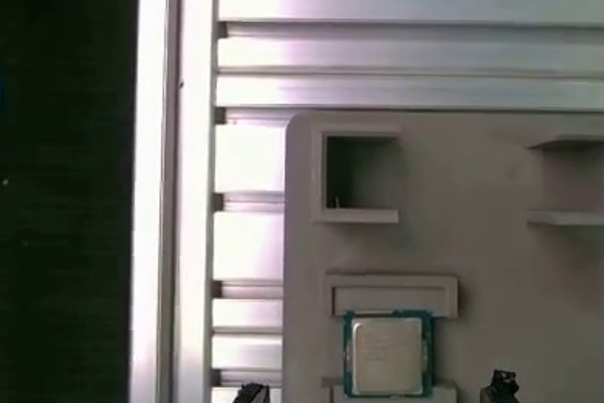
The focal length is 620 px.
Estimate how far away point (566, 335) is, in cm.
27.2
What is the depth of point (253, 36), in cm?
29.0
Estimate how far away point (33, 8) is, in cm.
116.2
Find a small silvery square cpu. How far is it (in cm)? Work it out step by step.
Location: (387, 343)
Opposite edges: (344, 353), (431, 353)
Apparent size = 431 - 344 = 87 px
Actual size ≈ 3.7 cm
Distance from the camera = focal length * actual size / apparent size = 620 * 3.7 / 87 = 26.4 cm
